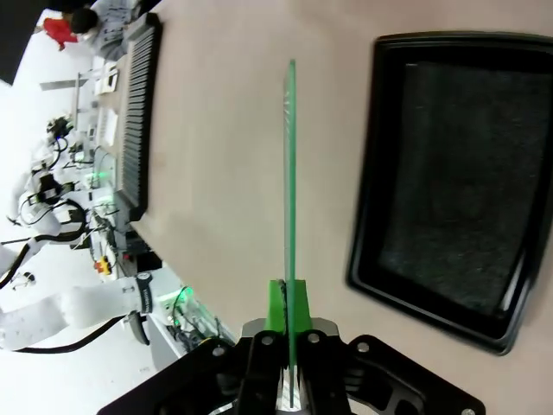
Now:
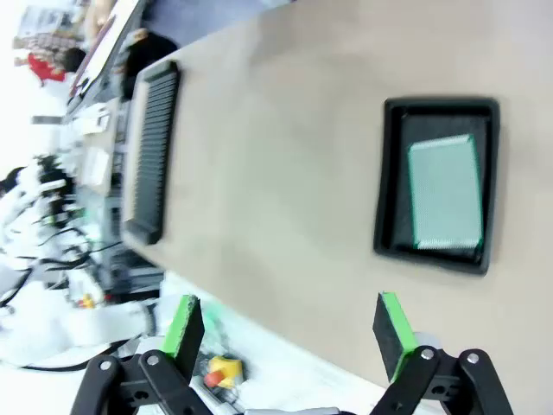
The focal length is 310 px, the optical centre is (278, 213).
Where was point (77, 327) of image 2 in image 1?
[68, 305]
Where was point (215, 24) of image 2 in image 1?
out of view
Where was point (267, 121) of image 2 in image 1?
[235, 77]
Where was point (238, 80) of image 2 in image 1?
[208, 29]
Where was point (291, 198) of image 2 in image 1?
[259, 181]
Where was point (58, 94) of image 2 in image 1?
[78, 56]
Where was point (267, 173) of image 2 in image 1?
[235, 145]
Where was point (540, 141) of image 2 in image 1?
out of view
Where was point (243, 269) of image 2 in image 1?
[214, 261]
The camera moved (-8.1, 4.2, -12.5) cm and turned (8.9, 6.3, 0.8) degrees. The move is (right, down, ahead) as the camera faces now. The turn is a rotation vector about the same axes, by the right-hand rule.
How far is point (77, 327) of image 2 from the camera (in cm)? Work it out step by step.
Same point in image 1: (68, 305)
Lens distortion: too large to triangulate
Depth ~ 70.9 cm
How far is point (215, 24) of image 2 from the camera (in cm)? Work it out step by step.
Same point in image 1: out of view, so can't triangulate
Depth ~ 225.5 cm
